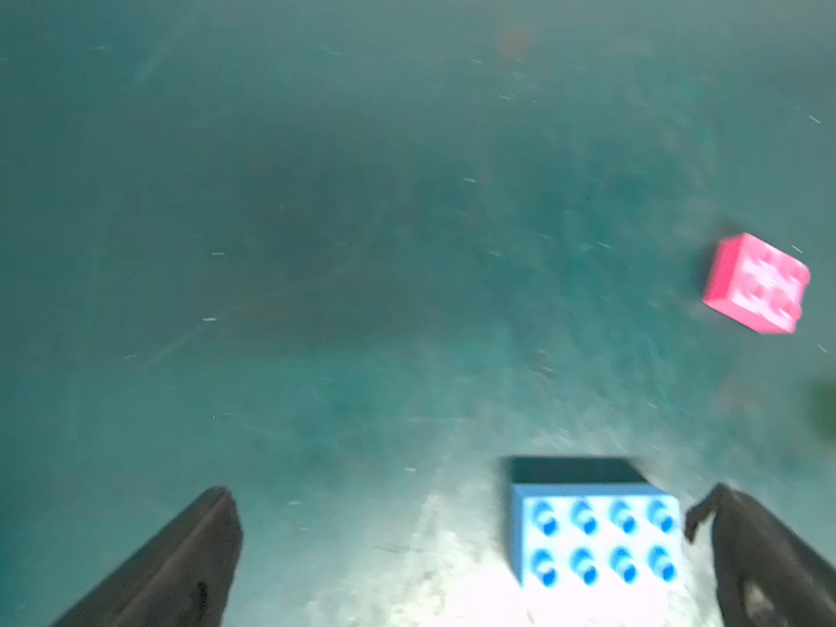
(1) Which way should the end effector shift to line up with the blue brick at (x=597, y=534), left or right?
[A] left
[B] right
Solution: [B] right
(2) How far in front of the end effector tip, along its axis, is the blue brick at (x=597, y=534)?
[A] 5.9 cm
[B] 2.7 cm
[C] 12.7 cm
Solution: [A] 5.9 cm
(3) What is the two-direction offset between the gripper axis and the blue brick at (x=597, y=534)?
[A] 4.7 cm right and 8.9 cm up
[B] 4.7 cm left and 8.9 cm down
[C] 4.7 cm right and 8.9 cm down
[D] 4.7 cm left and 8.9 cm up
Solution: [C] 4.7 cm right and 8.9 cm down
